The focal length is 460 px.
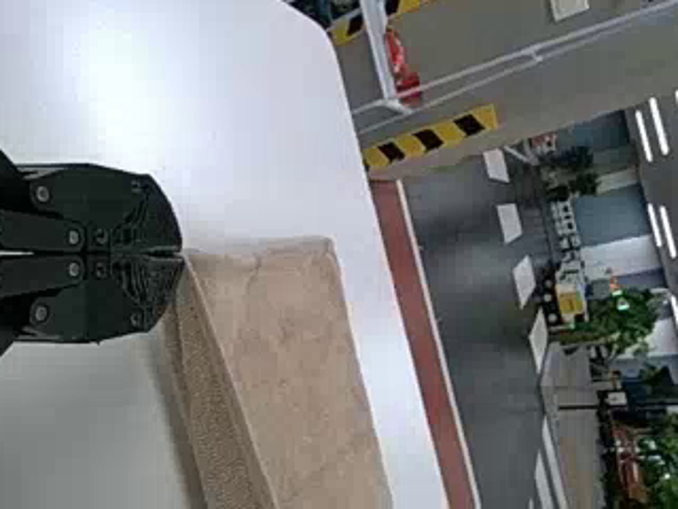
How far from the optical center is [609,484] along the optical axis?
1009.2 centimetres

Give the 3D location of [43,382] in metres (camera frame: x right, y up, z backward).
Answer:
(-0.169, -0.074, -0.259)

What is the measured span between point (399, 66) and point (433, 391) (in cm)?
199.5

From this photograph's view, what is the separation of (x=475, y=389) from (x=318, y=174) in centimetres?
361.0

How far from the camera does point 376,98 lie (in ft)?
7.06

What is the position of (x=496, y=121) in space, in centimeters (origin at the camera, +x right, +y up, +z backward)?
(67.1, 56.5, -195.4)

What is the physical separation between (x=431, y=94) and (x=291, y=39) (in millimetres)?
1579

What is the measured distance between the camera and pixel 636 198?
1287.0 centimetres

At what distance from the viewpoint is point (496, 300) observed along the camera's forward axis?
5.13 m

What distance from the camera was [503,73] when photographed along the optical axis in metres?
1.80

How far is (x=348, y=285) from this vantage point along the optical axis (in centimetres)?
53.3

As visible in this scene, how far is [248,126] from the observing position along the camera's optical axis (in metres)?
0.45

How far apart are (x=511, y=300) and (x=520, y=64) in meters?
4.50

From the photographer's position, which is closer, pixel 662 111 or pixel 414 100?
pixel 414 100

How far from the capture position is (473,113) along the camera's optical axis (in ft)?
6.42

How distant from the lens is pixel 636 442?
36.925ft

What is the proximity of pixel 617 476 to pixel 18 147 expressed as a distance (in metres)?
13.17

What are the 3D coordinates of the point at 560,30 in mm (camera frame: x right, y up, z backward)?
(863, 873, -1781)

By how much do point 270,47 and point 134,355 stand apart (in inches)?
14.08

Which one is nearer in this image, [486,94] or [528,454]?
[486,94]

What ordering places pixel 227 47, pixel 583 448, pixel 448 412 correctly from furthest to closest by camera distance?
pixel 583 448
pixel 448 412
pixel 227 47

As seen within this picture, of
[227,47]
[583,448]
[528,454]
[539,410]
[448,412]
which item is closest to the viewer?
[227,47]

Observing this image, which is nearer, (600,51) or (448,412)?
(600,51)
